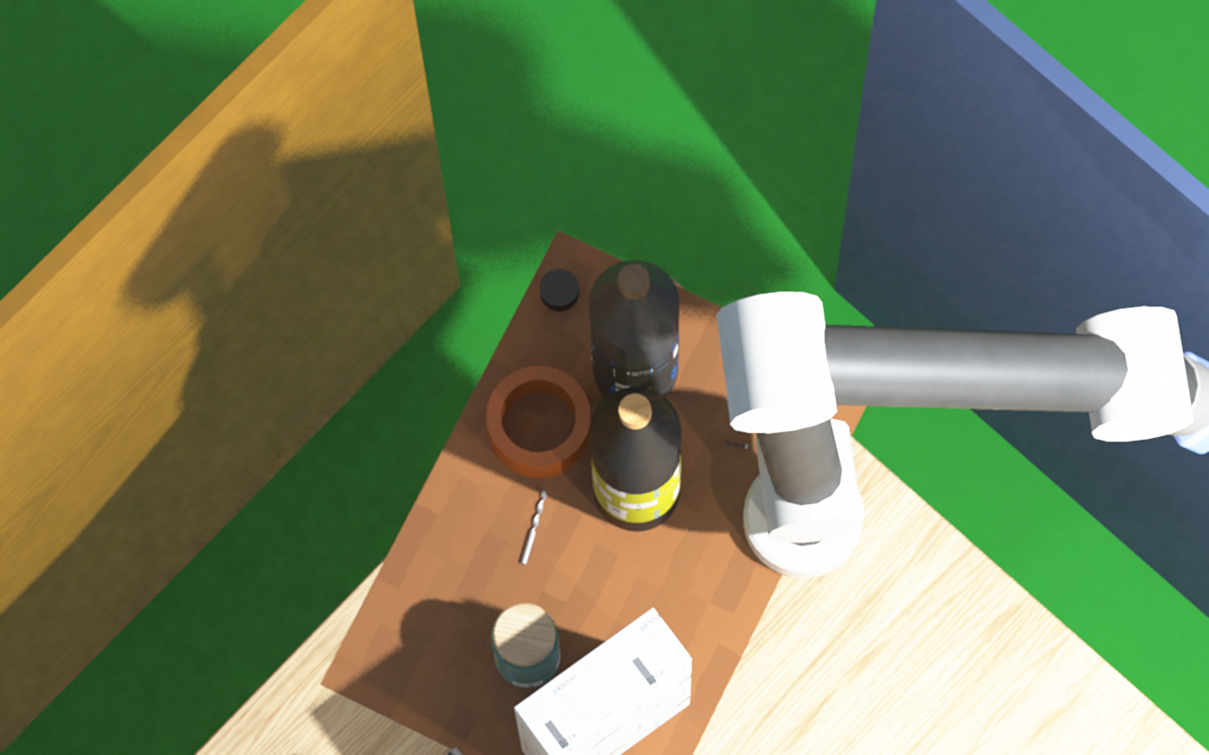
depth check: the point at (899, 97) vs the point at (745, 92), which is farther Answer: The point at (745, 92)
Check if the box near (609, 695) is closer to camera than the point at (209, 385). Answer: Yes
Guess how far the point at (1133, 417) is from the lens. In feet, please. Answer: 11.7 feet
